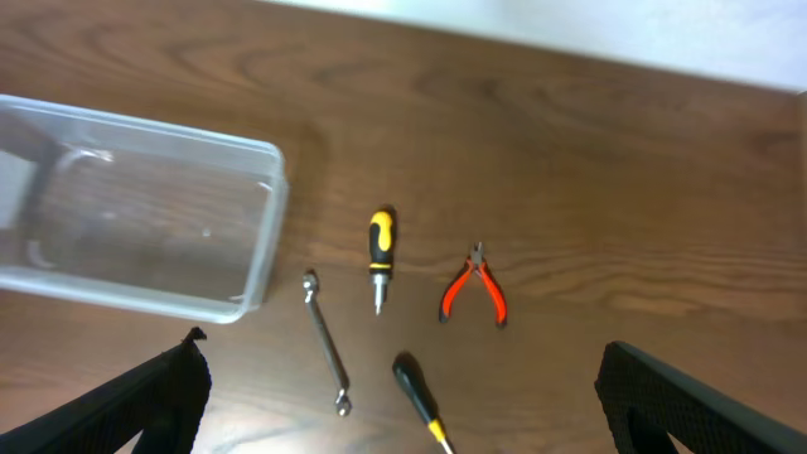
how far left right up down to get on the metal wrench
0.066 m left, then 0.308 m down.
Is the yellow-and-black screwdriver seen at [382, 222] left or right of the robot hand?
Left.
what's the forward distance to the yellow-and-black screwdriver seen at [382, 222] from the fingertips along the gripper's axis
0.372 m.
How far must you still advance to be level with the metal wrench?
0.267 m.
